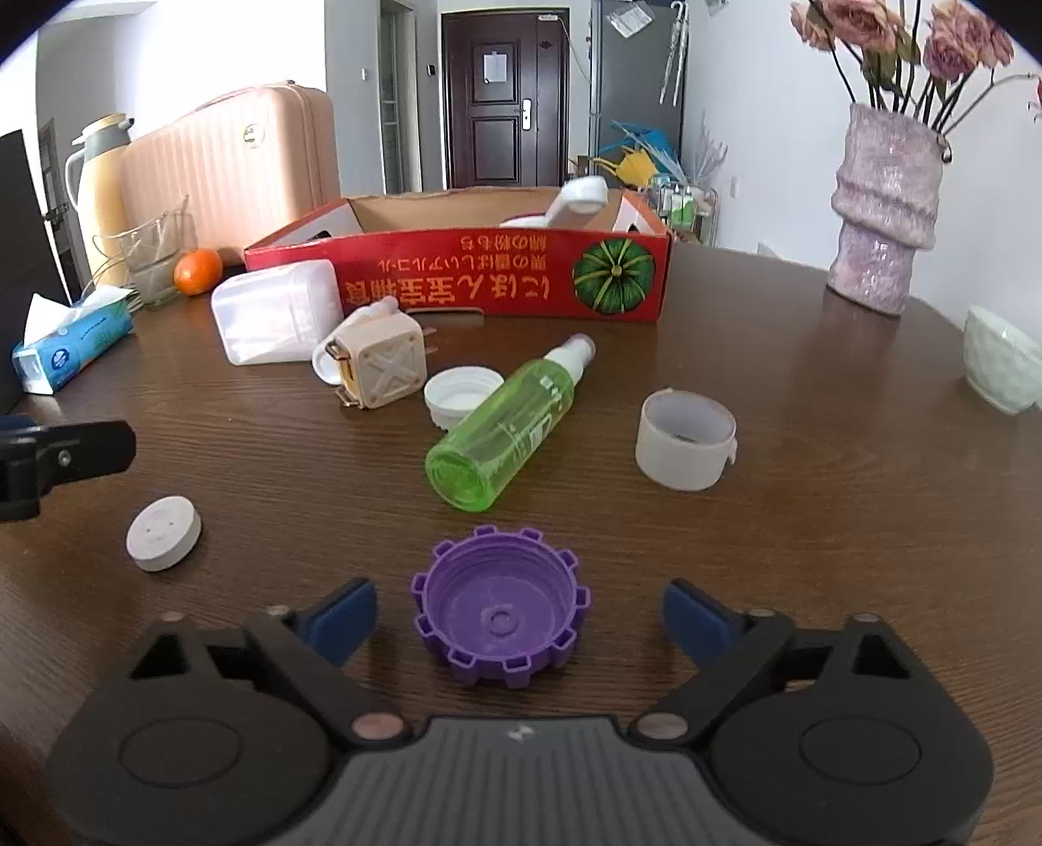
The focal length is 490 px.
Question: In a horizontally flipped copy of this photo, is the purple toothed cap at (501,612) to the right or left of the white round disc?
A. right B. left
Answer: B.

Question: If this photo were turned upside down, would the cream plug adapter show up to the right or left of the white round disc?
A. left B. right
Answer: A.

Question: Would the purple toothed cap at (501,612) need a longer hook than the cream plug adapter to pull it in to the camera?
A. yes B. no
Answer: B.

